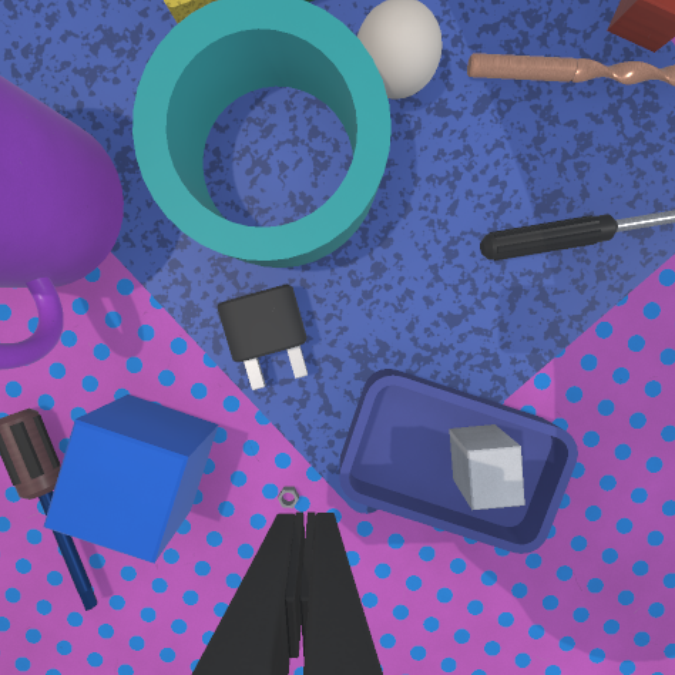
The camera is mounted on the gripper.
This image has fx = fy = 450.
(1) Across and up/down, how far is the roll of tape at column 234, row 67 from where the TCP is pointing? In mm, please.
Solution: Move 37 mm to the left and 144 mm up to align with the roll of tape.
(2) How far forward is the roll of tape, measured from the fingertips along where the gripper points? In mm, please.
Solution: Close to 121 mm.
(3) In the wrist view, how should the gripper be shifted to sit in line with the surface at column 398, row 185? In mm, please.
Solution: The offset is 39 mm to the right and 95 mm up.
